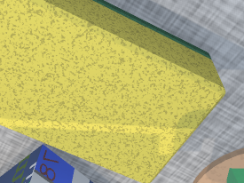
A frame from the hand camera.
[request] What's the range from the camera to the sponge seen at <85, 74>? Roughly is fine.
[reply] 13 cm
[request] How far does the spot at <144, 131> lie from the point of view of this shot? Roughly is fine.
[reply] 15 cm
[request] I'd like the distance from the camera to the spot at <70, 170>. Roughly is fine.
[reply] 20 cm
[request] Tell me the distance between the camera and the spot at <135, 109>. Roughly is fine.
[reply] 14 cm
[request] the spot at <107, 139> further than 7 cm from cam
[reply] yes
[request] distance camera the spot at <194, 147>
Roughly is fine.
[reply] 19 cm
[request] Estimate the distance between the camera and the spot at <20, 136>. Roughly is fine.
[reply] 19 cm
